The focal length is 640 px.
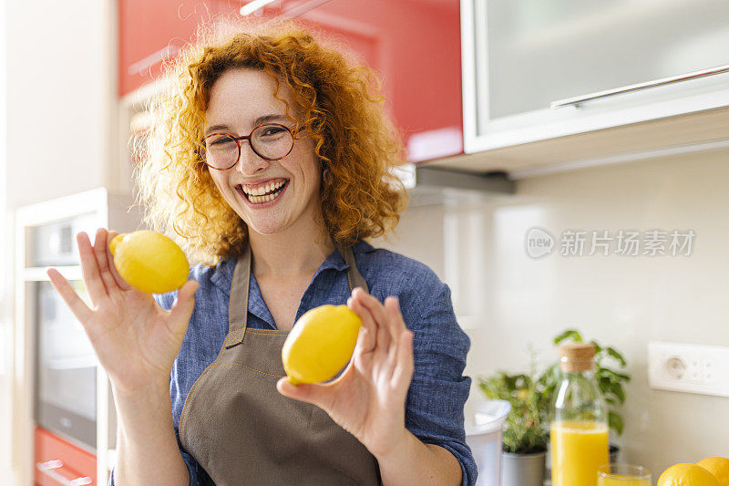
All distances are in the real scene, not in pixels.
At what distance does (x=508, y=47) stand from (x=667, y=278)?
549mm

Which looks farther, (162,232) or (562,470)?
(162,232)

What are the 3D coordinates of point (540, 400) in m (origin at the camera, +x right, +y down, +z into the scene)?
(0.35, 0.32, 1.29)

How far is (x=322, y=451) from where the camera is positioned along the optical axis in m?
0.86

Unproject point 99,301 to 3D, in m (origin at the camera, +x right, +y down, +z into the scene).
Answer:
(-0.32, 0.07, 0.78)

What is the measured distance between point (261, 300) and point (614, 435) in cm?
80

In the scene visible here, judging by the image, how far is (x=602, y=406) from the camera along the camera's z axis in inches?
45.8

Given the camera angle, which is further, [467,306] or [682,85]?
[467,306]

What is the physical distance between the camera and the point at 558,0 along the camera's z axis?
100 cm

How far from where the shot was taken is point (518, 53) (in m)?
1.06

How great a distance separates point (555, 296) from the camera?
140cm

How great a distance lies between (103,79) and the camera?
2.29 metres

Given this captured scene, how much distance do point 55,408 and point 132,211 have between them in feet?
2.45

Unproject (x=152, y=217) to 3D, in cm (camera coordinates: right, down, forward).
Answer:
(-39, -5, 117)

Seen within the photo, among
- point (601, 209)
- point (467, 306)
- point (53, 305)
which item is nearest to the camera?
point (601, 209)

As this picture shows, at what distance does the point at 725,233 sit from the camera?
117 centimetres

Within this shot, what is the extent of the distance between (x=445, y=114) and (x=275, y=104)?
398 mm

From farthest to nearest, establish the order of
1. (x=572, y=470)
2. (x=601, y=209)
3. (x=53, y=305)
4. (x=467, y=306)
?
(x=53, y=305)
(x=467, y=306)
(x=601, y=209)
(x=572, y=470)

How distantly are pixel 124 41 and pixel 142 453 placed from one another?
1.72 meters

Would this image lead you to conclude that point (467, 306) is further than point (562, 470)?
Yes

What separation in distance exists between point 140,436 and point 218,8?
3.77ft

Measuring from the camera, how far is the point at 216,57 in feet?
3.07

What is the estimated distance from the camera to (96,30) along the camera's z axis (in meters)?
2.32
